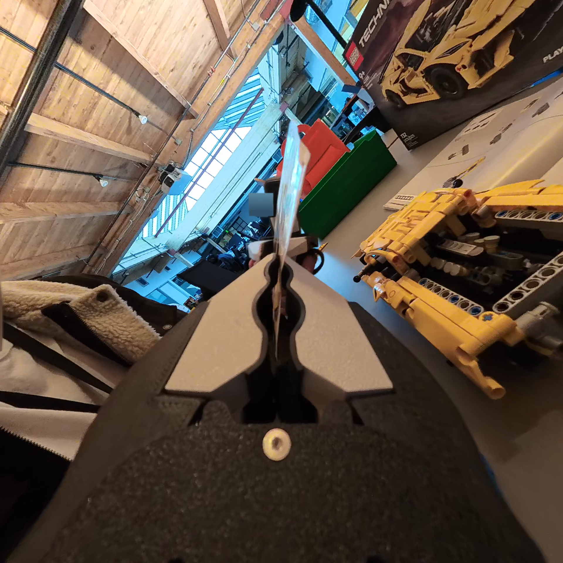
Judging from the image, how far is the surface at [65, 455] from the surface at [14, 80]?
144.7 inches
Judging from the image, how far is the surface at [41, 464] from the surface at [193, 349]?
9.8 inches
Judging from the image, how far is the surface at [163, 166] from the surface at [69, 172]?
67.5 inches
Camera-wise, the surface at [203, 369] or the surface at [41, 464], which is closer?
the surface at [203, 369]
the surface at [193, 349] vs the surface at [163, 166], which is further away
the surface at [163, 166]
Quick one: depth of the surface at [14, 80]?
87.4 inches
